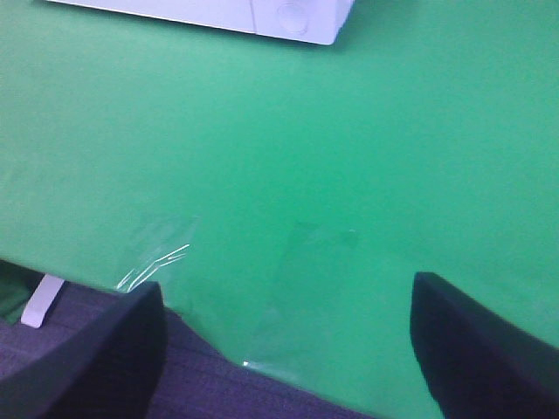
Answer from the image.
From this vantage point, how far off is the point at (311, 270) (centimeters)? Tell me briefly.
It's roughly 36.6 centimetres from the lens.
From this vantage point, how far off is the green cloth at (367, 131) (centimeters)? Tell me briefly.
It's roughly 42.9 centimetres from the lens.
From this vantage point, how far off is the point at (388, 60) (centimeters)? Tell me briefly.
It's roughly 47.0 centimetres from the lens.
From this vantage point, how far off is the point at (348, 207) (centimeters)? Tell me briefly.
It's roughly 39.1 centimetres from the lens.
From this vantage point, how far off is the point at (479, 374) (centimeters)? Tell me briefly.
It's roughly 9.2 centimetres from the lens.
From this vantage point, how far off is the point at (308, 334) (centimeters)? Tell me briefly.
It's roughly 34.1 centimetres from the lens.
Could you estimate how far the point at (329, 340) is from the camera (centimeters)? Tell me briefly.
That's 33.7 centimetres.
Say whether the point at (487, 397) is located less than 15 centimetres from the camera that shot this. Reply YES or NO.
YES.
